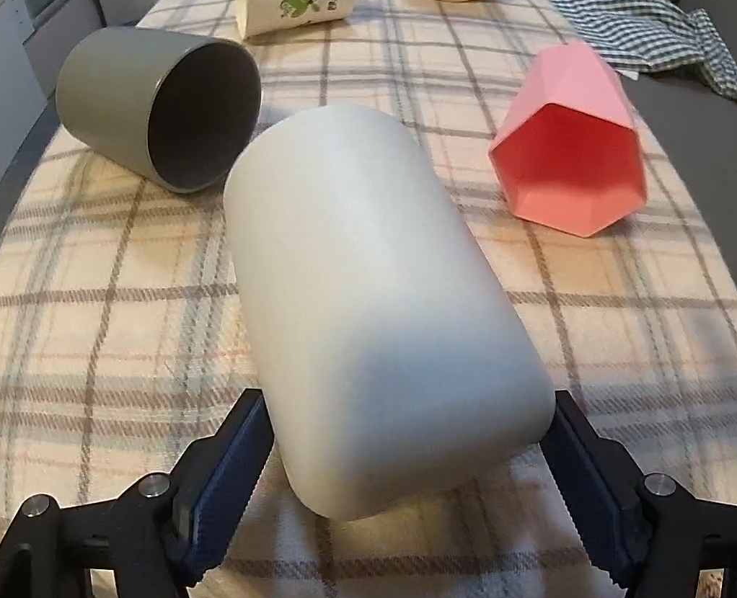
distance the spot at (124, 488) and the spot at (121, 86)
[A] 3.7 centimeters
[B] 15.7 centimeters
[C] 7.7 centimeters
B
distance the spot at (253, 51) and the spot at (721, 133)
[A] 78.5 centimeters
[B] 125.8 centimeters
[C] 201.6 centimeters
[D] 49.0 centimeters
A
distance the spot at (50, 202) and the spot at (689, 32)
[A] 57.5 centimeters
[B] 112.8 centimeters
B
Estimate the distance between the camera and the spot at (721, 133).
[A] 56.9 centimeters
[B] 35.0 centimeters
A
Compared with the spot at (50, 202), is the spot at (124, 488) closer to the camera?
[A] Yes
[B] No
A
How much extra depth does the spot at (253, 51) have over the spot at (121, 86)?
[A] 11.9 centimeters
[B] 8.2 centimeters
A
